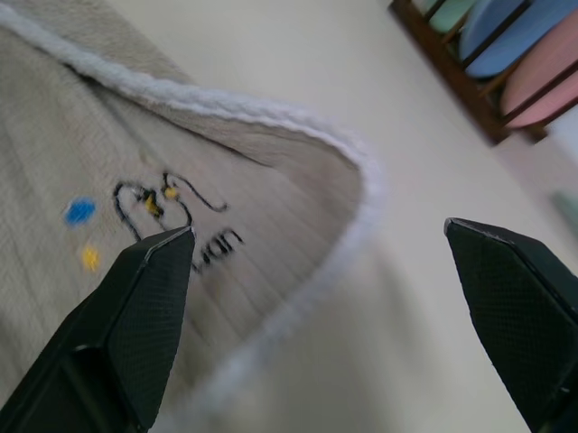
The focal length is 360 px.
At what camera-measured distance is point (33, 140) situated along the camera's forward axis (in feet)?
0.443

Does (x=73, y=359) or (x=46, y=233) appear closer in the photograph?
(x=73, y=359)

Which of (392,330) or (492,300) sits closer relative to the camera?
(492,300)

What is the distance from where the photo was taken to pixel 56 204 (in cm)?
12.7

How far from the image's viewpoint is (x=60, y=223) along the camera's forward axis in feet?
0.411

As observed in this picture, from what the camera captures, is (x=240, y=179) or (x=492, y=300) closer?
(x=492, y=300)

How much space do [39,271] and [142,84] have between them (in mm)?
84

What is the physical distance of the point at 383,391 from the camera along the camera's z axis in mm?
151

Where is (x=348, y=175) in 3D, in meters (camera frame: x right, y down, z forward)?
(0.028, -0.018, 0.154)

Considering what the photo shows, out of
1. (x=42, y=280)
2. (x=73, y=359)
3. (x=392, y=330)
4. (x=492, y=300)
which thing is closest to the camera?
(x=73, y=359)

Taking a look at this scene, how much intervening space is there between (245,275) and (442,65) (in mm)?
353

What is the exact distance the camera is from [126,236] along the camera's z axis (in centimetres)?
13.1

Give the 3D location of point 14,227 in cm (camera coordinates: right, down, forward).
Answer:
(-9.1, 0.4, 11.9)

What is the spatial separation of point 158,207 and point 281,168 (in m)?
0.056

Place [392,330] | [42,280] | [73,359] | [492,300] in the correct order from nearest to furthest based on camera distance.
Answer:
1. [73,359]
2. [492,300]
3. [42,280]
4. [392,330]

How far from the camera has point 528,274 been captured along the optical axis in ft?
0.223

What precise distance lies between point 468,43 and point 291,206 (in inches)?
12.78

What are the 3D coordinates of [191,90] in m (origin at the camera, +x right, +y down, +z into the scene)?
(-0.041, -0.055, 0.156)

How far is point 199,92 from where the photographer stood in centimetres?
15.6

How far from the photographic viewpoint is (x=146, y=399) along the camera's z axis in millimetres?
69

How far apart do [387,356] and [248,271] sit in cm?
7.5

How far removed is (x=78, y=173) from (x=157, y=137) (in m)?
0.034

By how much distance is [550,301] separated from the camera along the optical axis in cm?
6.2
